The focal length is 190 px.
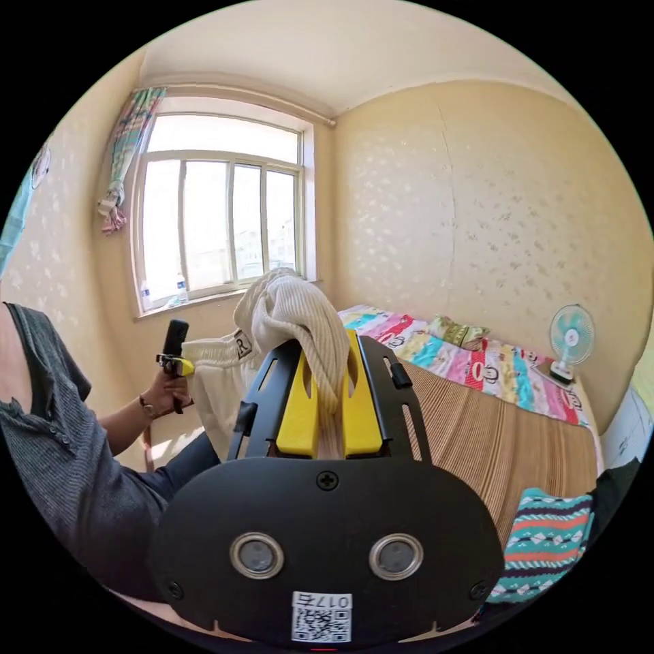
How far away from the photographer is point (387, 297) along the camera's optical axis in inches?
73.14

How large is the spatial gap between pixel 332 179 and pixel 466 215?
1.592 m

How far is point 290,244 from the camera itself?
2.076 metres

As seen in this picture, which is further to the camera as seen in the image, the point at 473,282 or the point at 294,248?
the point at 294,248

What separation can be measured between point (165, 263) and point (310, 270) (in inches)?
60.67

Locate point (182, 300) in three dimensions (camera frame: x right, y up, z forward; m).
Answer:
(-1.216, 0.280, 1.322)

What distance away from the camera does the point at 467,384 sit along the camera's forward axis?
80.4 cm

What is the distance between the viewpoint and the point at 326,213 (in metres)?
1.976

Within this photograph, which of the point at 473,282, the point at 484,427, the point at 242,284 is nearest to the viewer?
the point at 484,427

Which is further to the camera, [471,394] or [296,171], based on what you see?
[296,171]

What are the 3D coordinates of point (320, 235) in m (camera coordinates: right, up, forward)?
(-0.086, 1.124, 2.015)

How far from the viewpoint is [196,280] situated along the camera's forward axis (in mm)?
1480

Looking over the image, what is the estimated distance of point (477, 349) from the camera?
1.093m

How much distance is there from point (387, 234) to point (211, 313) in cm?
177.0

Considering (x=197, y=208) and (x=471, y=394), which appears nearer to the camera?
(x=471, y=394)

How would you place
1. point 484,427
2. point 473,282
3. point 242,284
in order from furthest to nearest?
point 242,284
point 473,282
point 484,427

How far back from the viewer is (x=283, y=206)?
73.44 inches

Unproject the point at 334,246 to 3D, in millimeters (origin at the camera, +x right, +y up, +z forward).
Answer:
(81, 1060, 2172)

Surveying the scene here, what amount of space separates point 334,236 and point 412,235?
0.984 m

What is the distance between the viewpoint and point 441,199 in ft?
3.819

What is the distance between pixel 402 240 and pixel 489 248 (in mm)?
765

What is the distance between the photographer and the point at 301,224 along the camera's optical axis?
2.028 meters

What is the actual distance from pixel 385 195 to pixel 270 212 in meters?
1.220
